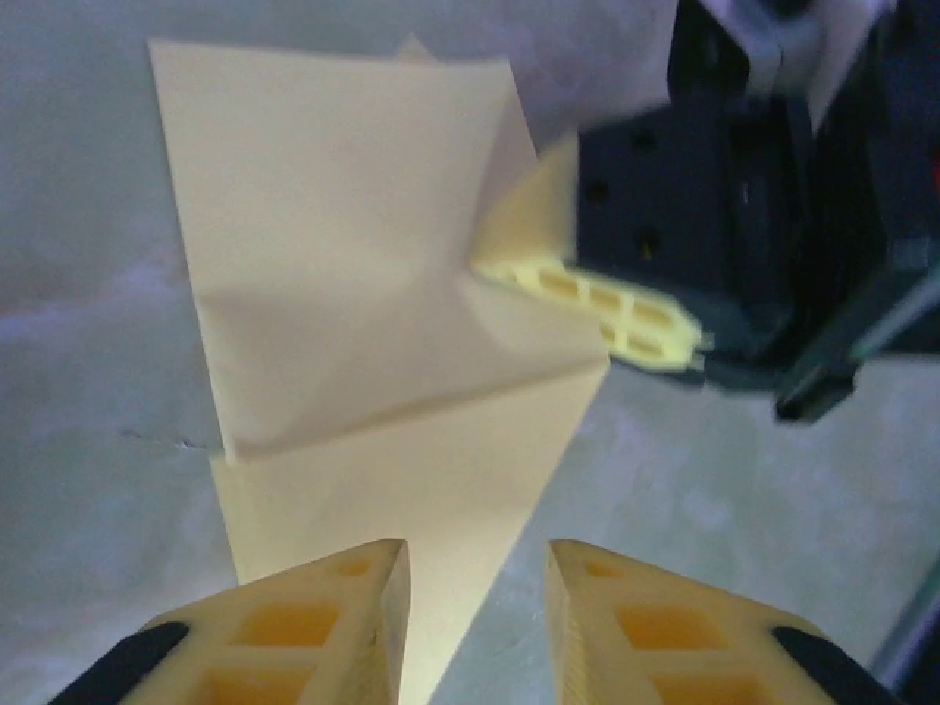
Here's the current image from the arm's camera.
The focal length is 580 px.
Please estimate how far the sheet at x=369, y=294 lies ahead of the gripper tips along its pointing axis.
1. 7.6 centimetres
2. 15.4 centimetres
1

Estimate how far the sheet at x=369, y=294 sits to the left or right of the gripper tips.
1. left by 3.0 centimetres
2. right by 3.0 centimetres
1

